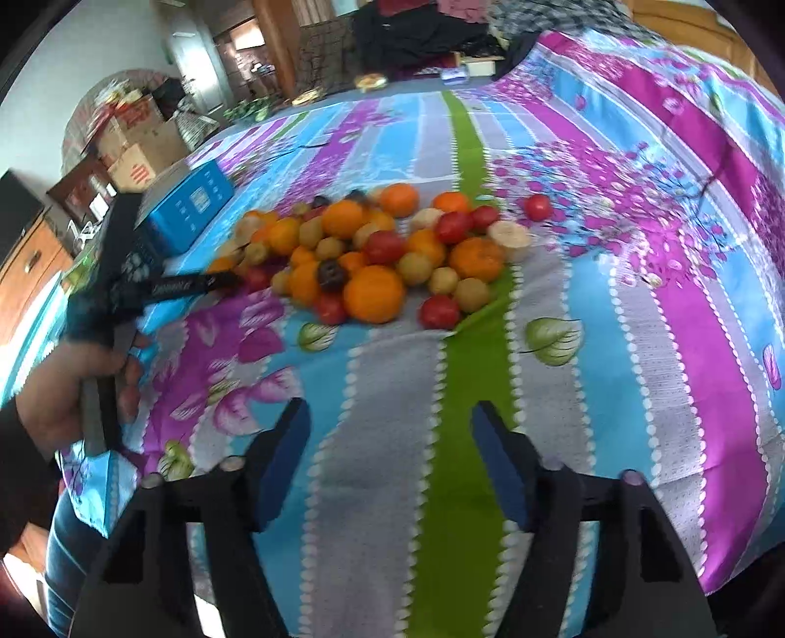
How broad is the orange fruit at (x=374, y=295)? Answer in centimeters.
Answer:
4.3 centimeters
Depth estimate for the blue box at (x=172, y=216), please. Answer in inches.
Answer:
12.9 inches
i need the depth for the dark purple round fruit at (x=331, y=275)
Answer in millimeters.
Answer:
212 millimeters
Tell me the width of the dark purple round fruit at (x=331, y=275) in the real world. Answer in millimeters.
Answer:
23 millimeters
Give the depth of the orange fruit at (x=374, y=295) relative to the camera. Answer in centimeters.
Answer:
20.5 centimeters
